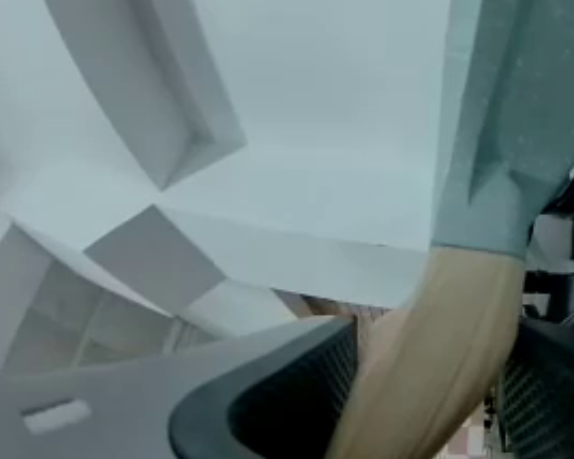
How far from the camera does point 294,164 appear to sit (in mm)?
703

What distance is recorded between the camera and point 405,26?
0.377m

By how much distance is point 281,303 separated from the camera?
1.386m

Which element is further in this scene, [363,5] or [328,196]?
[328,196]

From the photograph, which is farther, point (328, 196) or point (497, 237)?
point (328, 196)

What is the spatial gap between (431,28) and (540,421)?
464 mm

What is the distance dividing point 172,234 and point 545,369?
84.3 centimetres

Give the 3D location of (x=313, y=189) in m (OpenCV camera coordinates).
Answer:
(0.051, -0.078, 0.656)

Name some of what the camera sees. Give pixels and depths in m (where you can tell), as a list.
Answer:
- pan [538,39]
- handle [425,361]: 0.078 m

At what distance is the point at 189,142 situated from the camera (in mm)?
795

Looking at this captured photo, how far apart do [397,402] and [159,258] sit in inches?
33.78

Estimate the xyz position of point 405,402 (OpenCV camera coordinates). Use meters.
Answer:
(0.028, 0.047, 0.080)

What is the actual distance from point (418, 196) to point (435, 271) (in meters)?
0.547

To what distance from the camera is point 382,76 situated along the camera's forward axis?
466 millimetres

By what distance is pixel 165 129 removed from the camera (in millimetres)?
720

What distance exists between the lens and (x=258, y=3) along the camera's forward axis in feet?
1.455

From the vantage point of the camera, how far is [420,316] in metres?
0.079

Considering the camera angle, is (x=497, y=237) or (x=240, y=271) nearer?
(x=497, y=237)
